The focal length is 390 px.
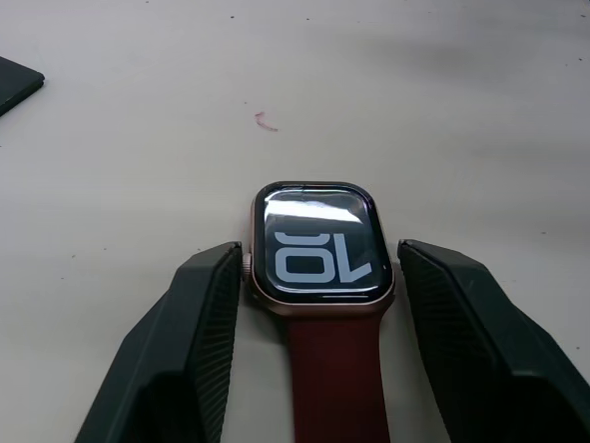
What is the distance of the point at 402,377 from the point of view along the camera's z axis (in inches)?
3.52

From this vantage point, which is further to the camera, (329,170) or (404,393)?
(329,170)

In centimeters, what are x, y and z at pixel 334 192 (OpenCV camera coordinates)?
(1.1, -0.8, 11.1)

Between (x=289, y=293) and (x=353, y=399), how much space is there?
0.03 metres

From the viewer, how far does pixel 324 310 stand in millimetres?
89

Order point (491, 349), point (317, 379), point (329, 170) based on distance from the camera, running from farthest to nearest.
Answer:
1. point (329, 170)
2. point (317, 379)
3. point (491, 349)

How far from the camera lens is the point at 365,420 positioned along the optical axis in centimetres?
8.6

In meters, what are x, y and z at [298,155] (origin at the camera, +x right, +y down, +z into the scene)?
(0.001, -0.022, 0.129)

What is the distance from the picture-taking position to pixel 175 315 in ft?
0.21

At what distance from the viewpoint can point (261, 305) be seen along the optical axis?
0.305 feet

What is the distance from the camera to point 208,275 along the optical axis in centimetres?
7.5

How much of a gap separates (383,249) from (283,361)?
0.04 meters

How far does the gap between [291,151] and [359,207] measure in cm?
3.6

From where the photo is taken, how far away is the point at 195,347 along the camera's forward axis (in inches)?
2.39

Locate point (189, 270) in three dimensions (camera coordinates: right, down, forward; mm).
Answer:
(-21, 10, 77)

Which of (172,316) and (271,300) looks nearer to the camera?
(172,316)

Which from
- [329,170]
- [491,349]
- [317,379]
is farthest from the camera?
[329,170]

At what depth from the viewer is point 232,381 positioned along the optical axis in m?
0.09

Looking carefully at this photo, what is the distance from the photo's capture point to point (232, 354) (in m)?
0.09

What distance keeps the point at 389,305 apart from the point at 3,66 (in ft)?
0.54

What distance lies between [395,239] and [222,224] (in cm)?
5.1

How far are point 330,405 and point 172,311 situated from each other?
4.4 cm

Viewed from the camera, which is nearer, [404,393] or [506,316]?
[506,316]
